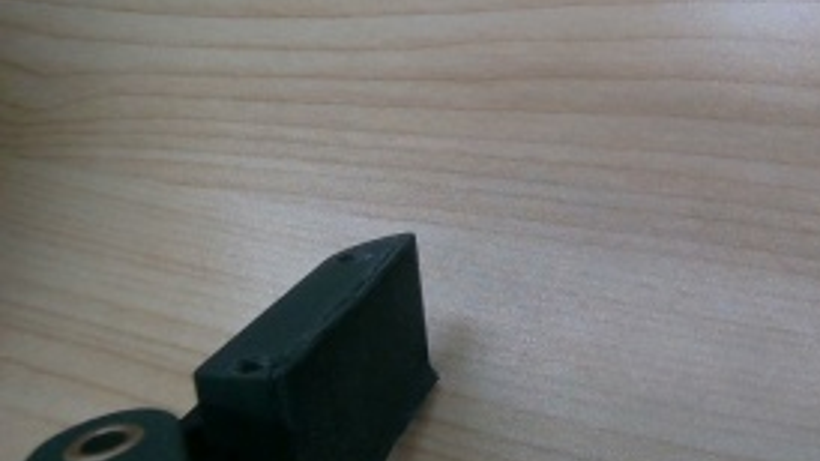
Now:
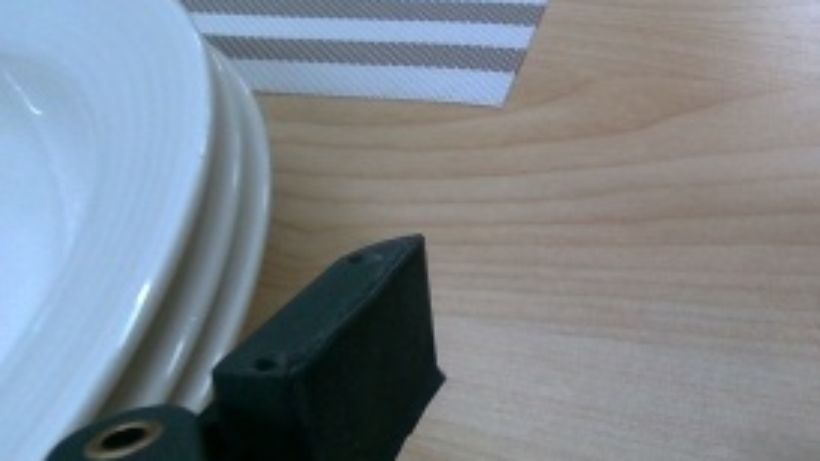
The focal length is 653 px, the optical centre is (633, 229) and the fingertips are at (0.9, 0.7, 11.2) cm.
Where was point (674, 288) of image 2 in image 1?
[517, 164]
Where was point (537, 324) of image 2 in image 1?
[335, 203]
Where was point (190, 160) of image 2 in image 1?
out of view
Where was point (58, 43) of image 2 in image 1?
out of view
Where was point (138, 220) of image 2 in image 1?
out of view
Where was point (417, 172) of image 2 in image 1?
[206, 8]
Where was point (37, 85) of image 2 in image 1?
out of view
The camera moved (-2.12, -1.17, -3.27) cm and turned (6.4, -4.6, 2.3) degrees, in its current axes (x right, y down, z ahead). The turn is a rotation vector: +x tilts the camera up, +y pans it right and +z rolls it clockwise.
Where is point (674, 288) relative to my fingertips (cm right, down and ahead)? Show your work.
Match in image 1: (517, 164)
Lens distortion: small
Without the rotation = (517, 164) rotated by (-6.4, 4.6, -2.3) degrees = (570, 241)
Shift in x = 570 - 674 = -104 px
Pixels from centre = 570 - 633 = -63 px
Depth = (focal length * move right - pixels from centre * move ahead) / shift = (653 * (-2.12) - (-63) * (-3.27)) / (-104) = (-1384.36 - 206.01) / (-104) = -1590.37 / (-104) = 15.3 cm
Right of the camera = (x - centre x) * depth / focal length = (674 - 633) * 15.3 / 653 = 1.0 cm
Down from the camera = (y - centre y) * depth / focal length = (288 - 229) * 15.3 / 653 = 1.4 cm
From the fingertips = (right, down, depth) - fingertips = (1.0, 1.4, 15.3) - (0.9, 0.7, 11.2) = (0.1, 0.7, 4.1) cm
If I closed now, would that point be between the fingertips? no
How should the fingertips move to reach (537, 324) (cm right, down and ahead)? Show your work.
Match in image 1: (335, 203)
Lens distortion: small
Without the rotation = (335, 203) rotated by (-6.4, 4.6, -2.3) degrees = (396, 286)
Shift in x = 396 - 537 = -141 px
Pixels from centre = 396 - 633 = -237 px
Depth = (focal length * move right - pixels from centre * move ahead) / shift = (653 * (-2.12) - (-237) * (-3.27)) / (-141) = (-1384.36 - 774.99) / (-141) = -2159.35 / (-141) = 15.3 cm
Right of the camera = (x - centre x) * depth / focal length = (537 - 633) * 15.3 / 653 = -2.2 cm
Down from the camera = (y - centre y) * depth / focal length = (324 - 229) * 15.3 / 653 = 2.2 cm
From the fingertips = (right, down, depth) - fingertips = (-2.2, 2.2, 15.3) - (0.9, 0.7, 11.2) = (-3.1, 1.5, 4.1) cm
If I closed now, would that point be between the fingertips? no
